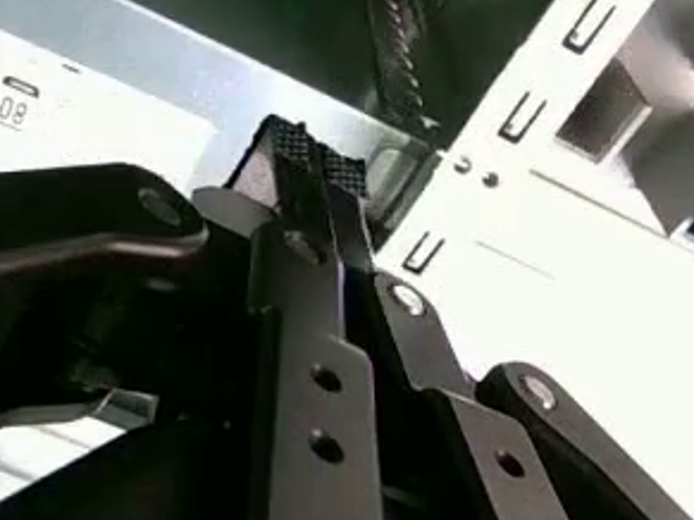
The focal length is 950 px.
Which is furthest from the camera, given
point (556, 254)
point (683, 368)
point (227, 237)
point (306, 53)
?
point (683, 368)

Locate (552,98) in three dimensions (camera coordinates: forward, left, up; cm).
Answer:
(19.3, -4.1, 3.2)

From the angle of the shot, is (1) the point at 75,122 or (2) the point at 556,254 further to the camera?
(2) the point at 556,254

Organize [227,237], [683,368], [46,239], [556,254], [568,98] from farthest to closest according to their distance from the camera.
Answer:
[683,368]
[556,254]
[568,98]
[227,237]
[46,239]

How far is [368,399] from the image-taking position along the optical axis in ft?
0.309

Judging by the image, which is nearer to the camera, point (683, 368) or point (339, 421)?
point (339, 421)

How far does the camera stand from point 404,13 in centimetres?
28.7

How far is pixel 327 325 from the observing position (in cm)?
10.5

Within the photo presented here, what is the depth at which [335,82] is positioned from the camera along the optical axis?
0.216m

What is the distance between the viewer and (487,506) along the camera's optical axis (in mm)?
88

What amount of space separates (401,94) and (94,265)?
0.143 m

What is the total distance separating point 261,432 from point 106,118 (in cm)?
14.3

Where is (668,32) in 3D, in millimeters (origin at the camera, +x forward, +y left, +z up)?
(362, -119, 85)

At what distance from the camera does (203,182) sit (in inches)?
8.57

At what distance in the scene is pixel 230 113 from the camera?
0.684 feet

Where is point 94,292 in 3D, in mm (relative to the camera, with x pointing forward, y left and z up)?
(102, 28, -4)

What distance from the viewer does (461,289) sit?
432 millimetres

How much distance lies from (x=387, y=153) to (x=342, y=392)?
5.05 inches

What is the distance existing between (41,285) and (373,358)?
43mm

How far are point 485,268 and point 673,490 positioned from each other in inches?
7.07

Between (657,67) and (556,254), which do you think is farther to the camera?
(556,254)

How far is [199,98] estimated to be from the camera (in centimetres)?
20.6
